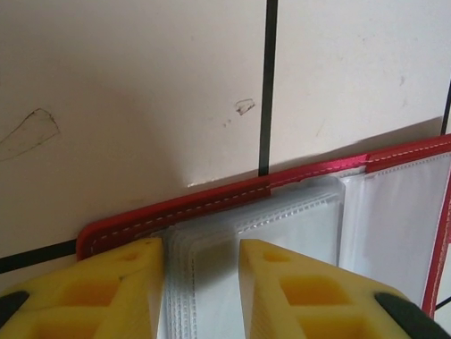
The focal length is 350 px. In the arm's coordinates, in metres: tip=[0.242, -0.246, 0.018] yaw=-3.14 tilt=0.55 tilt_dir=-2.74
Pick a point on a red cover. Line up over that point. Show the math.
Red cover: at (224, 196)
Spot straight below the gripper: (201, 255)
Error right in the image ~ 0.011 m
Error up in the image ~ 0.012 m
Image right, in the arm's axes = (cos(yaw), sin(yaw)) = (cos(-3.14), sin(-3.14)) = (-1.000, -0.002)
Image up, in the arm's axes = (-sin(yaw), cos(yaw)) = (0.002, -1.000)
Move = error right * image right + error up * image up = 0.011 * (-1.000, -0.002) + 0.012 * (0.002, -1.000) = (-0.011, -0.012) m
Target = tip + move = (0.242, -0.246) + (-0.011, -0.012) = (0.231, -0.258) m
Distance to move = sqrt((-0.011)**2 + (-0.012)**2) = 0.016 m
Already lined up (within 0.02 m)? 0.016 < 0.02, so yes
